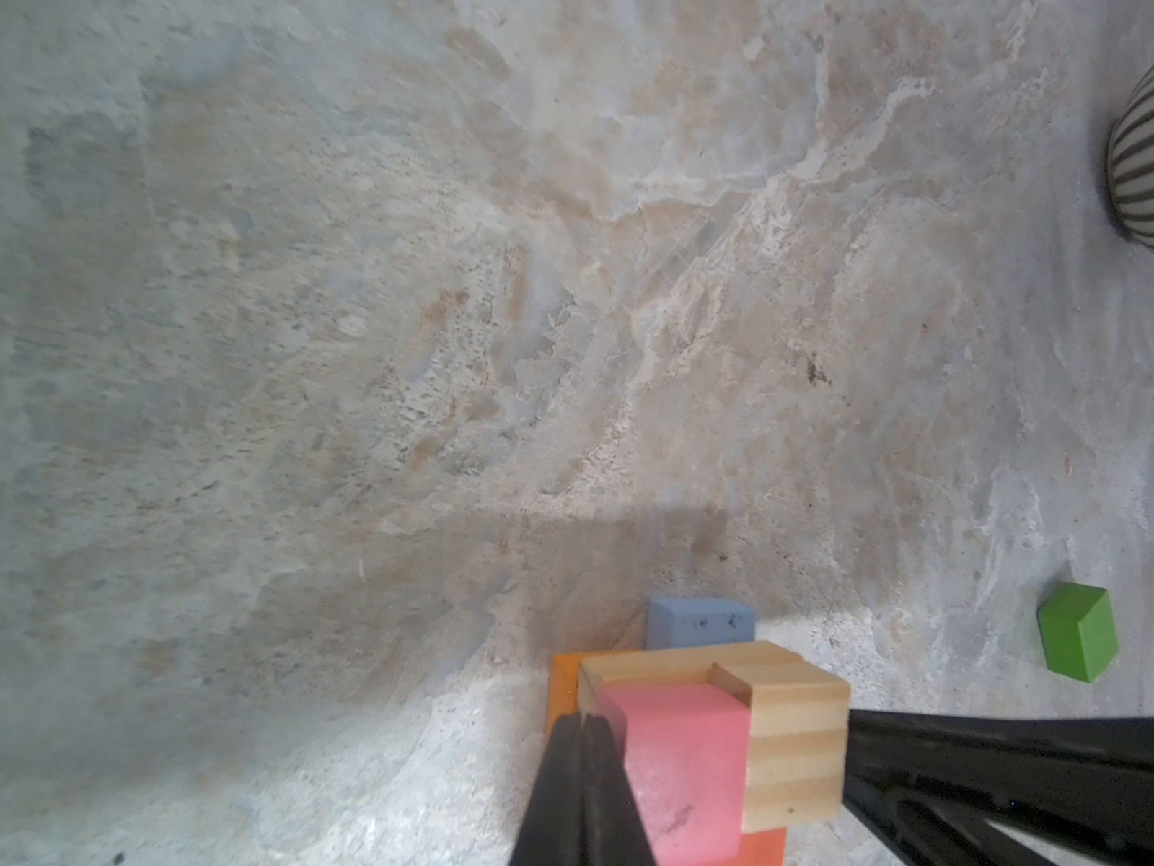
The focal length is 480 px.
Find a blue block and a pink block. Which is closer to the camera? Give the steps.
Blue block: pixel (686, 620), depth ≈ 13.4 cm
Pink block: pixel (681, 726), depth ≈ 9.8 cm
Depths: 9.8 < 13.4
Closer: pink block
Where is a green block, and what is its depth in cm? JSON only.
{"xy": [1075, 615], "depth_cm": 22.1}
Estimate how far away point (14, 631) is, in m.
0.091
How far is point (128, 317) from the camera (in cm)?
9.8
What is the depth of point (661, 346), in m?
0.148
